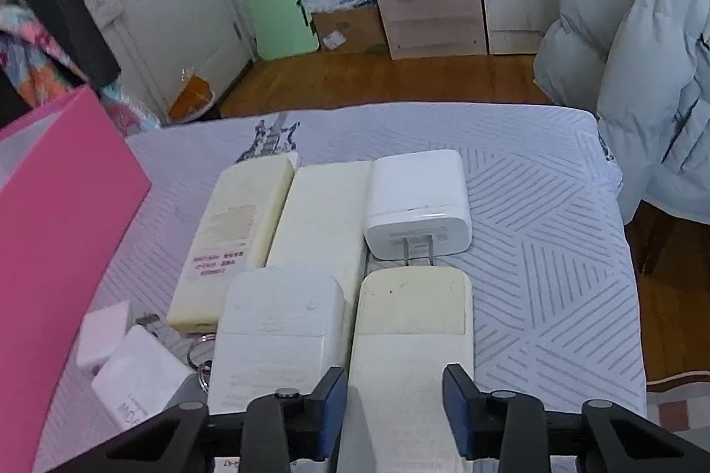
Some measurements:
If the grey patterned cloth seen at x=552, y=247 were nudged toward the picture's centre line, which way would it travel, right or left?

Left.

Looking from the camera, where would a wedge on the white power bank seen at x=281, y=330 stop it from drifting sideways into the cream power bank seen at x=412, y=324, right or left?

Right.

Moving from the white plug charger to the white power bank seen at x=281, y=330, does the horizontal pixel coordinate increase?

No.

